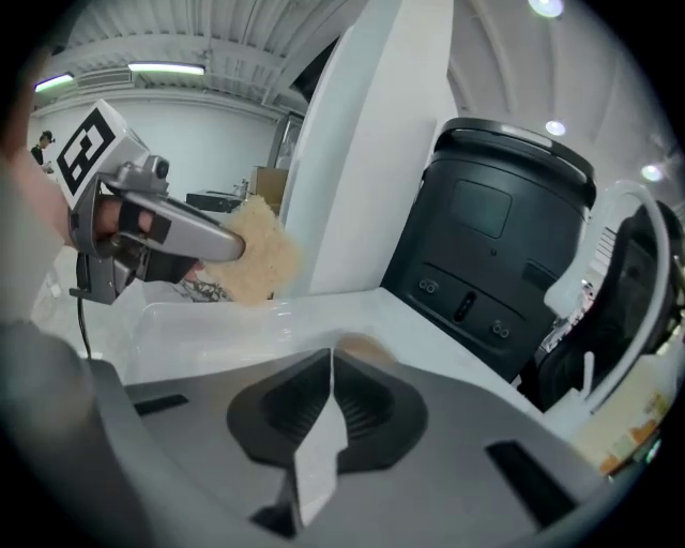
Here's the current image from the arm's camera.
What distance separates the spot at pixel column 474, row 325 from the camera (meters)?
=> ~0.337 m
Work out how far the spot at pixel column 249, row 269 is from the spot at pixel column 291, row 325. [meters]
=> ~0.130 m
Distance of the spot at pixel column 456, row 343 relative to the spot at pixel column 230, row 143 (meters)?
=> ~3.638 m
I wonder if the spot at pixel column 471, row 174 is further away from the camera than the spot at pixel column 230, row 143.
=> Nope
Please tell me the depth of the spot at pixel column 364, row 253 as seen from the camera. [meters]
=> ~0.367 m
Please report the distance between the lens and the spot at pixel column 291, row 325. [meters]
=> ~0.238 m
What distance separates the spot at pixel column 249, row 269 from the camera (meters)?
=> ~0.140 m
